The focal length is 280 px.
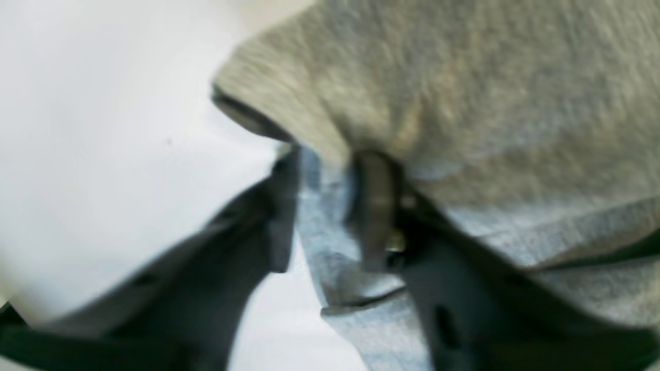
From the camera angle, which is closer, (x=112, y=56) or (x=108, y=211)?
(x=112, y=56)

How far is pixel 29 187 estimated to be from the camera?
0.218 metres

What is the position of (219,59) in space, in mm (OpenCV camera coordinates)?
(-47, -52, 112)

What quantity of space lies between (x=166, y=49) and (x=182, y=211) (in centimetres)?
9.4

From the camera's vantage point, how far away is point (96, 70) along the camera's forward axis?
0.135 meters

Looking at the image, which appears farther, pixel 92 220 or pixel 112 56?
pixel 92 220

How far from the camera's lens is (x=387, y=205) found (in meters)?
0.088

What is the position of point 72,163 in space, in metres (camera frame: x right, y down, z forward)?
(-0.174, -0.016, 0.183)

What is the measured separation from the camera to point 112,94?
14.0 centimetres

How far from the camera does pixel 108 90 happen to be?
5.51 inches

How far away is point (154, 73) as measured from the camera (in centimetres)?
12.7

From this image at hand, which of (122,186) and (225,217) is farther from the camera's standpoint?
(122,186)

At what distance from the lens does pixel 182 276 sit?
61mm

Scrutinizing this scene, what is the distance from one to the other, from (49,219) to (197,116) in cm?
21.6

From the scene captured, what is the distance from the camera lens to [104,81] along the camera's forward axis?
0.451 feet

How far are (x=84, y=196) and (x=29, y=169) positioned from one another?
0.050 meters

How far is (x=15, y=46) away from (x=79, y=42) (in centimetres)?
5.3
